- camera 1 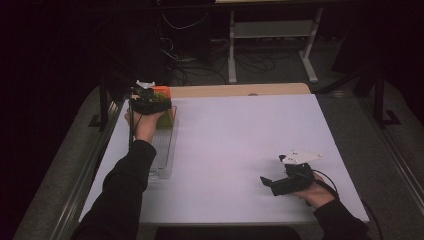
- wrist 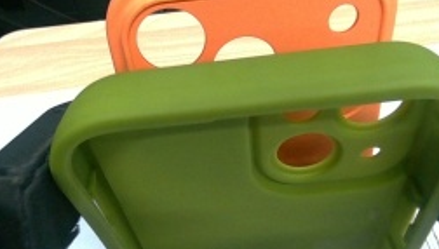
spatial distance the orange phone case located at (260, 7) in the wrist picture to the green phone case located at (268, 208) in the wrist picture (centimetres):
4.7
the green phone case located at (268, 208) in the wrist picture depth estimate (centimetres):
9.0
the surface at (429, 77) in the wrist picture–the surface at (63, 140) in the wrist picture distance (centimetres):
6.2
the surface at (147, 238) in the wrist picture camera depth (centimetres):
9.7
